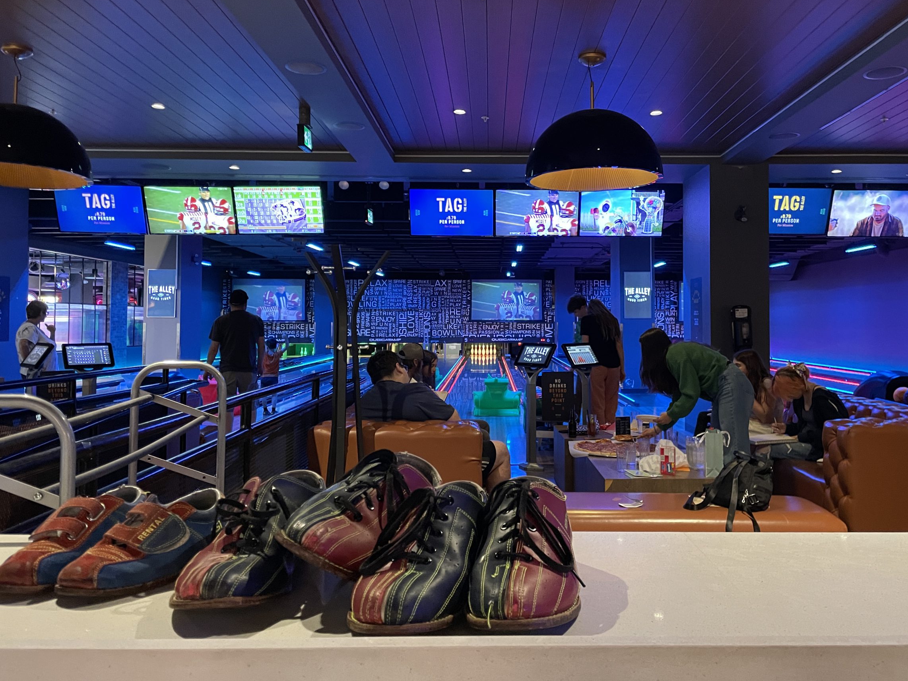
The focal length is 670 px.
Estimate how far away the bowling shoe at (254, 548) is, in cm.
78.4
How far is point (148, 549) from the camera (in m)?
0.811
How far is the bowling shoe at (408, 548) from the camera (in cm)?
74.5
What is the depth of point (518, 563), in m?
0.750
